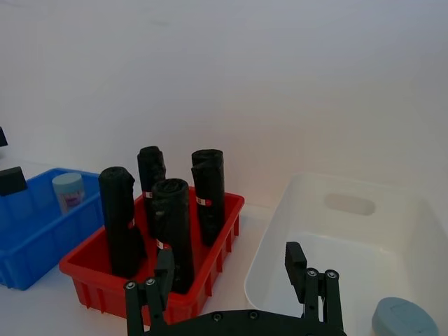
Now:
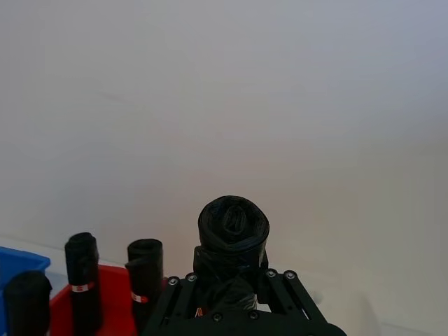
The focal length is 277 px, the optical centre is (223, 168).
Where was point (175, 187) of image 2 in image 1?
[228, 111]
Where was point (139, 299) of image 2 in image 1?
[204, 203]
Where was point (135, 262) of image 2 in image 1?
[199, 165]
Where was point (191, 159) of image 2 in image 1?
[243, 82]
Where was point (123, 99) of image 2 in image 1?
[176, 26]
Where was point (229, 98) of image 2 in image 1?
[281, 12]
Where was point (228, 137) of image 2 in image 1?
[280, 55]
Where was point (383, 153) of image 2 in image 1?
out of view
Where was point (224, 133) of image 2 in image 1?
[276, 51]
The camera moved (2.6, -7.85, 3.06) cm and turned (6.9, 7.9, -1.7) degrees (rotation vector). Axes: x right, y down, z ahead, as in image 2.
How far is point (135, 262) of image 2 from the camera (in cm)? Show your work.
Match in image 1: (199, 165)
Lens distortion: small
Corrected for the turn = (199, 165) rotated by (-6.9, -7.9, 1.7) degrees = (159, 198)
Disparity in y = 198 − 262 = -64 px
Pixels from centre = 198 − 168 = 30 px
Depth = (focal length × move down − pixels from centre × move ahead) / disparity = (277 × (-7.85) − 30 × 3.06) / (-64) = (-2174.45 − 91.8) / (-64) = -2266.25 / (-64) = 35.4 cm
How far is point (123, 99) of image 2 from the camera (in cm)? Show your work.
Match in image 1: (176, 26)
Lens distortion: small
Corrected for the turn = (176, 26) rotated by (-6.9, -7.9, 1.7) degrees = (143, 60)
Disparity in y = 60 − 99 = -39 px
Pixels from centre = 60 − 168 = -108 px
Depth = (focal length × move down − pixels from centre × move ahead) / disparity = (277 × (-7.85) − (-108) × 3.06) / (-39) = (-2174.45 − (-330.48)) / (-39) = -1843.97 / (-39) = 47.3 cm
